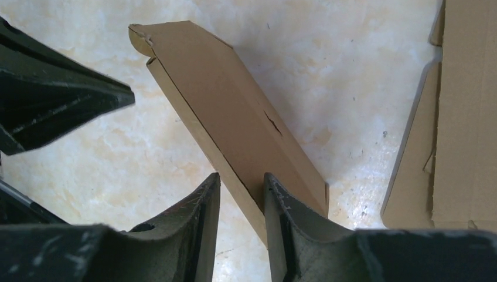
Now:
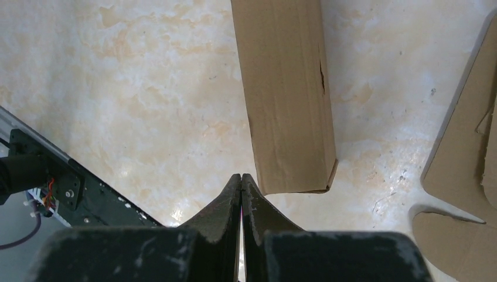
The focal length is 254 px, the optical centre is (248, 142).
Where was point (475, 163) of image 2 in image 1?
[425, 199]
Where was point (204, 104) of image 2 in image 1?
[171, 146]
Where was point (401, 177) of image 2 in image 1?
[363, 213]
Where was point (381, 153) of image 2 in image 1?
[343, 191]
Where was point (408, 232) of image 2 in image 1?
hidden
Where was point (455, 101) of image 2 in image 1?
[404, 142]
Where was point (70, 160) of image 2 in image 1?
[32, 203]
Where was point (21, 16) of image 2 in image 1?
out of view
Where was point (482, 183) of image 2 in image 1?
[432, 218]
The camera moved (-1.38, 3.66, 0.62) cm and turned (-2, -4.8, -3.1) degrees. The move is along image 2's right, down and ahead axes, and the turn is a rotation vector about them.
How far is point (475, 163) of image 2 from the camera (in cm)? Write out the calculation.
Same point in image 1: (425, 199)
Lens distortion: small
Corrected for the turn = (425, 199) rotated by (2, 4.8, 3.1) degrees = (454, 204)
Parallax in y = 204 - 163 = 41 px
Pixels from centre = 204 - 142 = 62 px
Depth = (focal length * move down - pixels from centre * move ahead) / parallax = (254 * 3.66 - 62 * 0.62) / 41 = (929.64 - 38.44) / 41 = 891.2 / 41 = 21.7 cm
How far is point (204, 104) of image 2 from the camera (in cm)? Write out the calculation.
Same point in image 1: (171, 146)
Lens distortion: small
Corrected for the turn = (171, 146) rotated by (2, 4.8, 3.1) degrees = (194, 134)
Parallax in y = 134 - 104 = 30 px
Pixels from centre = 134 - 142 = -8 px
Depth = (focal length * move down - pixels from centre * move ahead) / parallax = (254 * 3.66 - (-8) * 0.62) / 30 = (929.64 - (-4.96)) / 30 = 934.6 / 30 = 31.2 cm
